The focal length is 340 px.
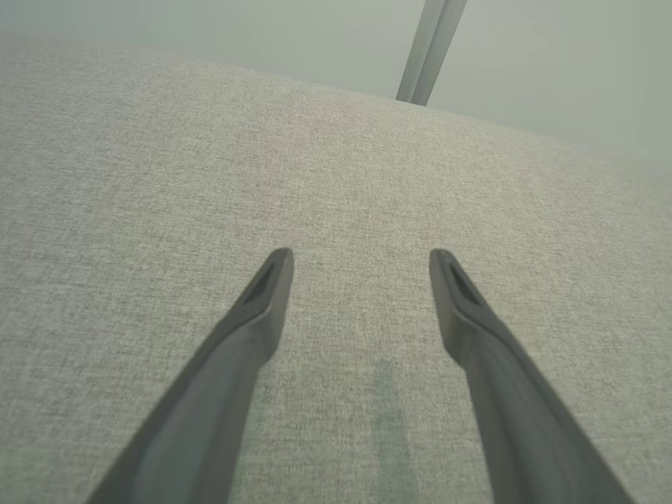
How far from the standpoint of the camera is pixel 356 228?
18.2 cm

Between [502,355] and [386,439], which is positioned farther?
[386,439]

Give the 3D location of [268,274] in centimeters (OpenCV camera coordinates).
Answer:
(-1.9, 0.6, 9.8)

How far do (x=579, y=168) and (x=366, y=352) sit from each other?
0.296 m

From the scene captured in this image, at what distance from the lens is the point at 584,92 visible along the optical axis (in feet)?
2.188

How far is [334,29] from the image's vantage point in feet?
1.843

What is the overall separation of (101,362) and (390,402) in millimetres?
100

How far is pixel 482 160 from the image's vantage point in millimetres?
269

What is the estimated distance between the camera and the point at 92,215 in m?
0.154

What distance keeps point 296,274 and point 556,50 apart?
0.726 meters

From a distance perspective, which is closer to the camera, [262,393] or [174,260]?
[262,393]

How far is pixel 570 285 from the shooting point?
0.185 m

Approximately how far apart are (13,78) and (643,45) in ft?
3.017

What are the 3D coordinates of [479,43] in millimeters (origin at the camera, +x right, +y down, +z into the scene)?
(255, -371, 590)

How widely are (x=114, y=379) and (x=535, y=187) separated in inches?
10.91

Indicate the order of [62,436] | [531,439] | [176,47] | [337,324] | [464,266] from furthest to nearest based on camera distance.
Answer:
[176,47] > [464,266] > [337,324] > [62,436] > [531,439]

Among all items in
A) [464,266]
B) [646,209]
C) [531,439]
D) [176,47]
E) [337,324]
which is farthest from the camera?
[176,47]

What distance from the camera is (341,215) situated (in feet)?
0.612

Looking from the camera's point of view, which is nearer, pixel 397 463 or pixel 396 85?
pixel 397 463

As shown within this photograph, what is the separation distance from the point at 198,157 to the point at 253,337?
14.8 centimetres

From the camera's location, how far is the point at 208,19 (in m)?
0.537

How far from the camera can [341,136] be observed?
0.248 m

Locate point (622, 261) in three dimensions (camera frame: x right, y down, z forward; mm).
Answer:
(184, 6, 212)
